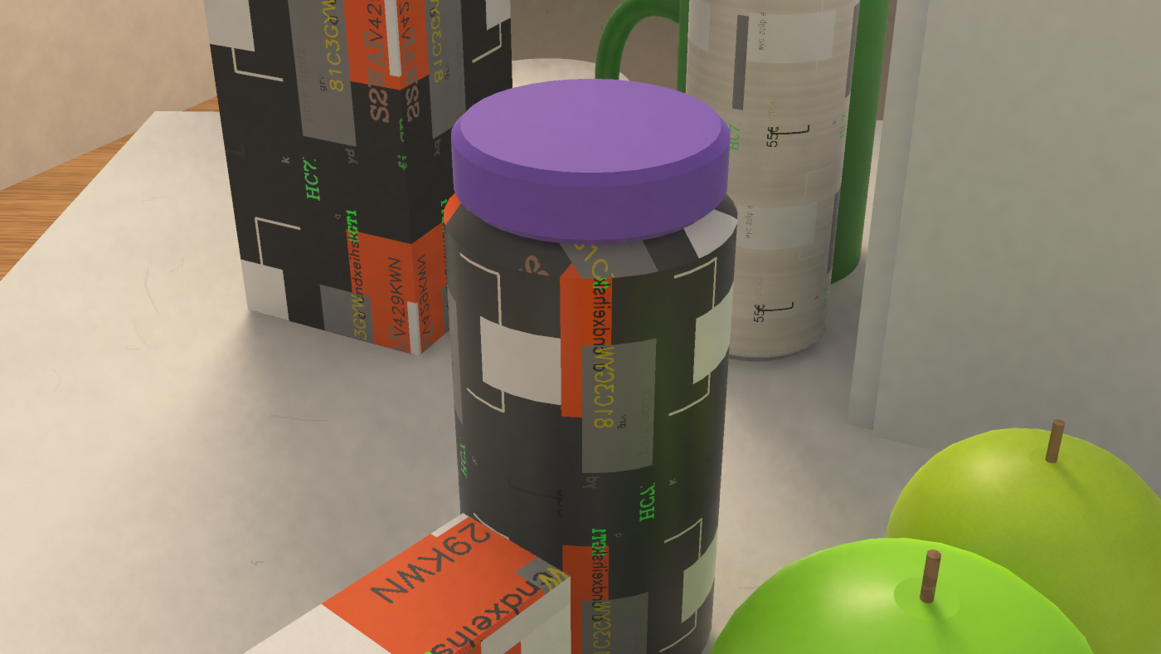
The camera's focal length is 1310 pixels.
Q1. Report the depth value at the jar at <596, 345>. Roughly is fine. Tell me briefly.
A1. 26 centimetres or so.

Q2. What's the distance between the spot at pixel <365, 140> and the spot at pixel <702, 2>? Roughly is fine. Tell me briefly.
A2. Close to 12 centimetres.

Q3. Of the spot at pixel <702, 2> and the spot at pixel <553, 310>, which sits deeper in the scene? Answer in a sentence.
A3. The spot at pixel <702, 2> is deeper.

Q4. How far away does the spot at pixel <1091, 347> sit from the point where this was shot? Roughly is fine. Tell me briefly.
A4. Depth: 37 centimetres.

